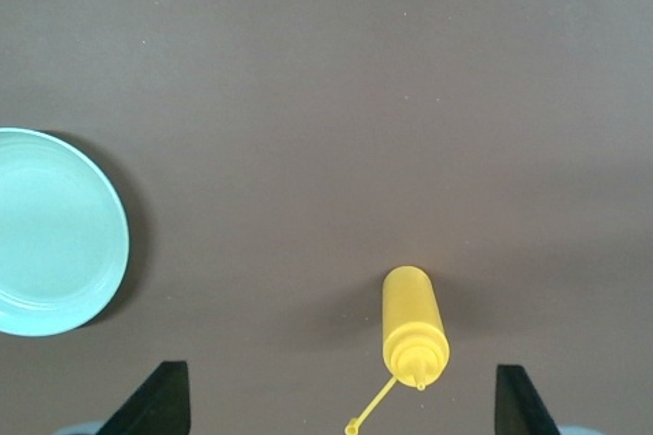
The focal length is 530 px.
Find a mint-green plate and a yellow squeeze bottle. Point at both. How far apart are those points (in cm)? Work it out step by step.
Mint-green plate: pixel (32, 216), depth: about 50.1 cm
Yellow squeeze bottle: pixel (413, 338), depth: about 37.7 cm
Offset in the image plane: about 36.4 cm
Depth offset = 50.1 - 37.7 = 12.4 cm
Distance = sqrt(offset in the image plane^2 + depth offset^2) = sqrt(36.4^2 + 12.4^2) = 38.5 cm
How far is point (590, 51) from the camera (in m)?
0.476
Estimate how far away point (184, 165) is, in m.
0.498
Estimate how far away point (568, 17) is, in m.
0.472
